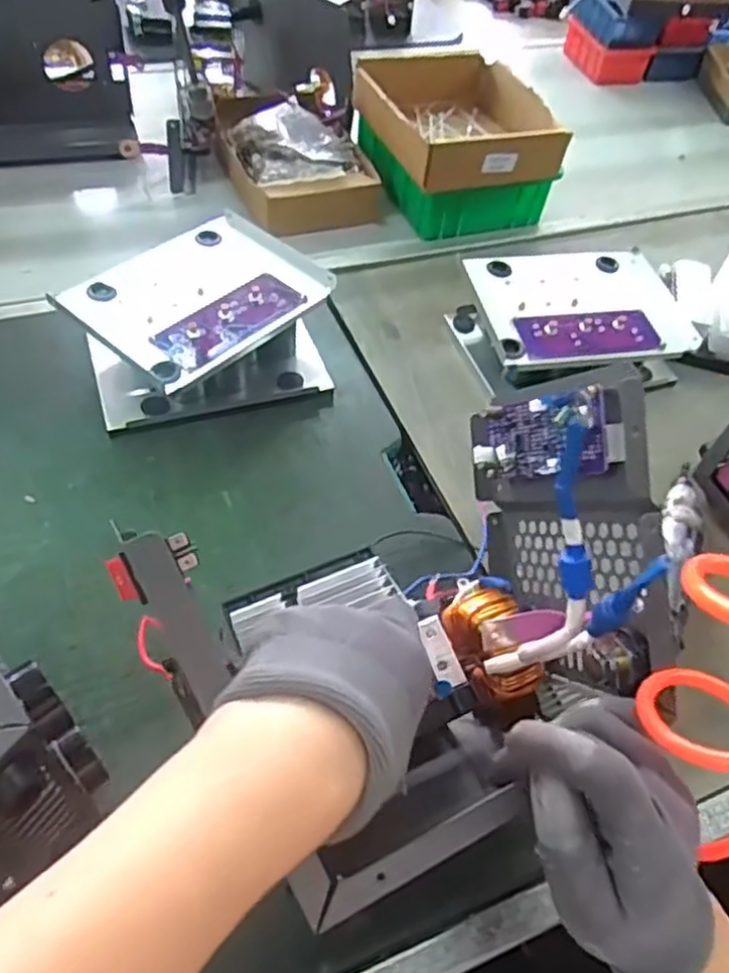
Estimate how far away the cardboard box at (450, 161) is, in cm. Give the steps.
Endpoints: (359, 60), (557, 173)
Physical size: about 25.5 cm
Size in the image = sqrt((557 - 359)^2 + (173 - 60)^2) = 228 px
Focal length: about 710 px
Depth = focal length * physical size / size in the image = 710 * 25.5 / 228 = 79.4 cm
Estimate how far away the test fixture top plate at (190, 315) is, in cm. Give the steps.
Endpoints: (49, 300), (334, 278)
Physical size: about 24.6 cm
Size in the image = sqrt((334 - 49)^2 + (300 - 278)^2) = 286 px
Depth = focal length * physical size / size in the image = 710 * 24.6 / 286 = 61.1 cm
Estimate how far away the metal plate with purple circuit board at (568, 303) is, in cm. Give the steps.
Endpoints: (463, 260), (700, 344)
Physical size: about 24.0 cm
Size in the image = sqrt((700 - 463)^2 + (344 - 260)^2) = 251 px
Depth = focal length * physical size / size in the image = 710 * 24.0 / 251 = 67.9 cm
